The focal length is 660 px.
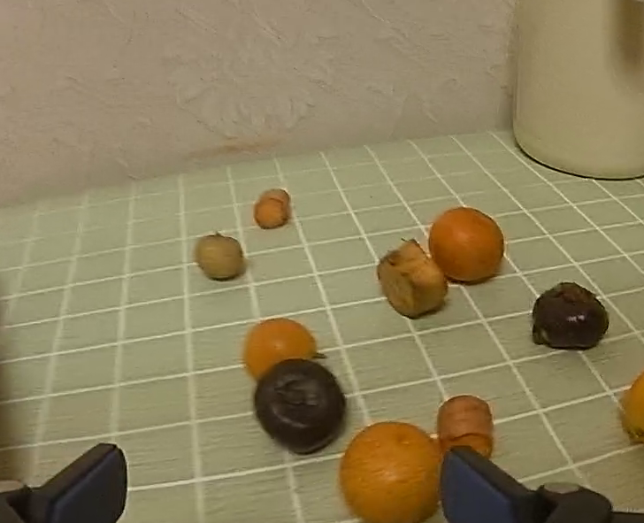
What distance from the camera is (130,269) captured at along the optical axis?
39.8cm

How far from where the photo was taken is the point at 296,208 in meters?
0.451

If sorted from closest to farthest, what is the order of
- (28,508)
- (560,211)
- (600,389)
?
(28,508) → (600,389) → (560,211)

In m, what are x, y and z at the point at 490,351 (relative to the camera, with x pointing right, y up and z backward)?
(0.082, -0.043, -0.312)

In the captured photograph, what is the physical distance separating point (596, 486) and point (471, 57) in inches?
15.91

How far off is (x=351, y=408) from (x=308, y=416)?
0.035 meters

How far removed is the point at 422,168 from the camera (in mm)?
493

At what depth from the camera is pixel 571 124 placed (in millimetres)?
453

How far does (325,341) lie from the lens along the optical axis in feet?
1.073

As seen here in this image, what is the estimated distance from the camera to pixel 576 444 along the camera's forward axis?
10.09 inches

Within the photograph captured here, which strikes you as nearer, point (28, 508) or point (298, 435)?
point (28, 508)

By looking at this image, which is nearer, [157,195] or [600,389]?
[600,389]

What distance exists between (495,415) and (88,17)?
15.95 inches

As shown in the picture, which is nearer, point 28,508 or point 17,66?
point 28,508

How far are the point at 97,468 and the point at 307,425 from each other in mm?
139

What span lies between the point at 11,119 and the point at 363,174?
285 mm

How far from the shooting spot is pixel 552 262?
14.74 inches

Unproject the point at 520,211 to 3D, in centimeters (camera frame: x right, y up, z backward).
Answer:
(13.3, 3.4, -42.9)

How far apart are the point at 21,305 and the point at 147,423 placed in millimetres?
145

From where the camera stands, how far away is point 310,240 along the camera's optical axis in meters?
0.412

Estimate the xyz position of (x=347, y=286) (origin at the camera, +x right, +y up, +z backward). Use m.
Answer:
(0.014, -0.014, -0.368)

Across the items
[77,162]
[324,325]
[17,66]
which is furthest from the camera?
[77,162]

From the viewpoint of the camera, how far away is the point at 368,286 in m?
0.366
